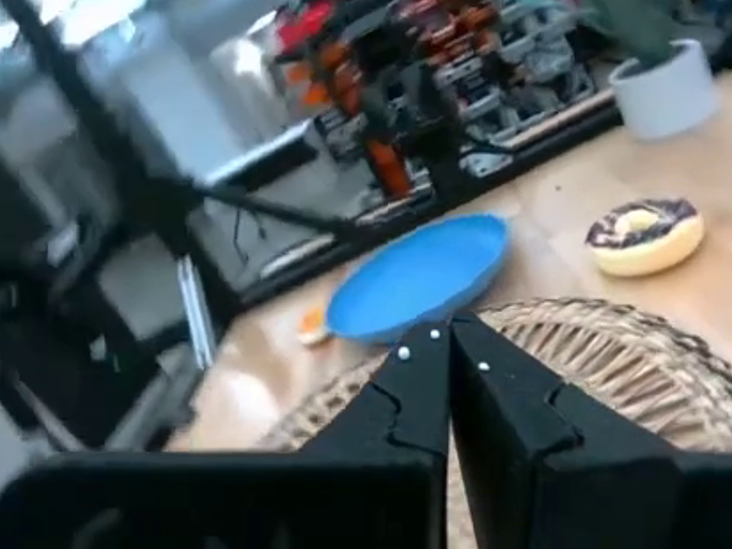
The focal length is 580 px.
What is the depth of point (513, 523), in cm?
6.9
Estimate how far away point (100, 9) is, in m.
3.677
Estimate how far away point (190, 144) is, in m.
4.022
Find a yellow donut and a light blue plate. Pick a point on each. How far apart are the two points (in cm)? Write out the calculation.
Yellow donut: at (642, 239), depth ≈ 40.3 cm
Light blue plate: at (429, 273), depth ≈ 59.7 cm
Offset across the image ≈ 14.2 cm
Depth offset = 59.7 - 40.3 = 19.4 cm
Distance = √(offset across the image² + depth offset²) = √(14.2² + 19.4²) = 24.0 cm
